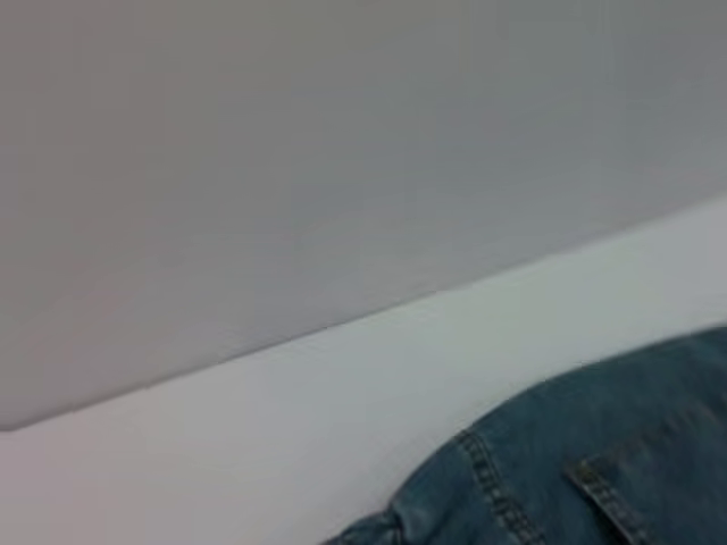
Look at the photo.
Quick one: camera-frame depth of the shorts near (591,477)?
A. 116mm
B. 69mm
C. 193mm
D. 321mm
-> D
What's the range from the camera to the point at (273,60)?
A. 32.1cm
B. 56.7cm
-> A
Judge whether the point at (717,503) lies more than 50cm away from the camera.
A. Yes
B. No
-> B
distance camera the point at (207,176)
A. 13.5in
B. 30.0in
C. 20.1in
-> A
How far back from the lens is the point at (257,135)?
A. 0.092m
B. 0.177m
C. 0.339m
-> C
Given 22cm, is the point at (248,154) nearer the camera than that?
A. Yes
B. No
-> B
